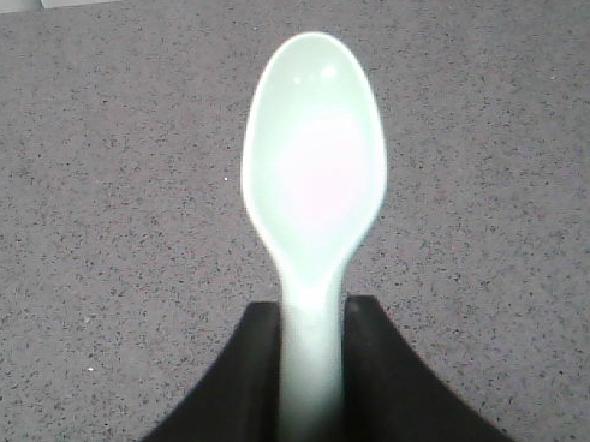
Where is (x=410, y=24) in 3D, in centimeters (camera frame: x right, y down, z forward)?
(12.2, -20.8, 61.4)

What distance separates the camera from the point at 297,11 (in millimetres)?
637

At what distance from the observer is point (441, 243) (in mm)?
464

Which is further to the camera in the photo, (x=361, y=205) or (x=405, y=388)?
(x=361, y=205)

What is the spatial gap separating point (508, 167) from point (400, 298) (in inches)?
6.25

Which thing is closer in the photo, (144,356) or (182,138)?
(144,356)

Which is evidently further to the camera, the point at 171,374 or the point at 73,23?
the point at 73,23

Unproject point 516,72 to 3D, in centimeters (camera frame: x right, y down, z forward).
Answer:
(21.4, -14.4, 56.4)

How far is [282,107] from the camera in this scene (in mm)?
135

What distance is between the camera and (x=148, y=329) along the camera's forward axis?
0.442 meters

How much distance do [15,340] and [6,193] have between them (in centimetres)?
14.3

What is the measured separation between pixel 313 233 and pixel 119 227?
399 mm

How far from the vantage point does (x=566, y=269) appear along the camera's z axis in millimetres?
446

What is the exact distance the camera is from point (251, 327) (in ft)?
0.340

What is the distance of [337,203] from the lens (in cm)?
12.7

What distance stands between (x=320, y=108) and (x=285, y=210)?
26mm

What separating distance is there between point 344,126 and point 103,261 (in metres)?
0.386

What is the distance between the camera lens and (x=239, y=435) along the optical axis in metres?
0.073

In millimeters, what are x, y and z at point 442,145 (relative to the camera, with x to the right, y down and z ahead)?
(131, -67, 520)

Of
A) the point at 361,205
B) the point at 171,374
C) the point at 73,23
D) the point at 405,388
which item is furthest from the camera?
the point at 73,23

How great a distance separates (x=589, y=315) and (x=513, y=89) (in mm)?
230

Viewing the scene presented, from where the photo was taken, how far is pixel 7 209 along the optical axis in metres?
0.513

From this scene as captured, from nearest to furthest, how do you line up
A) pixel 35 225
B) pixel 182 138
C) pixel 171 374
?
1. pixel 171 374
2. pixel 35 225
3. pixel 182 138
